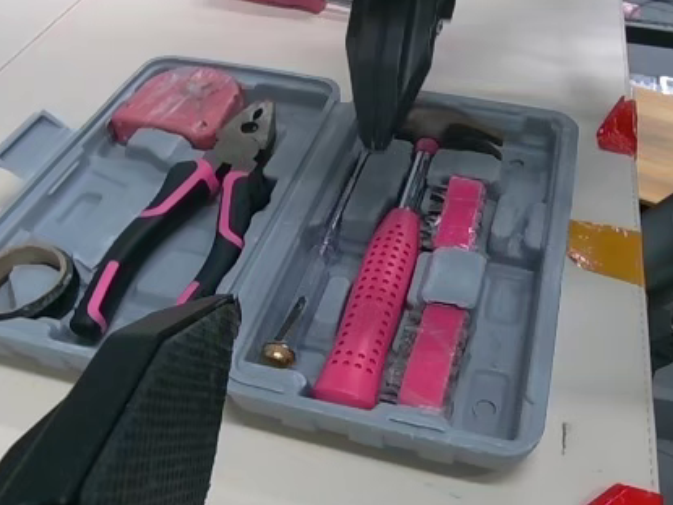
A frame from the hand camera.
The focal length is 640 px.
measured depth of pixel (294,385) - 23.6cm
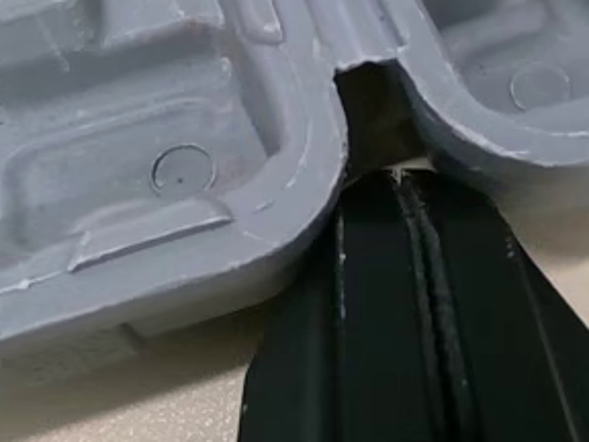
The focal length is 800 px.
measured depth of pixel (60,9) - 9.7cm
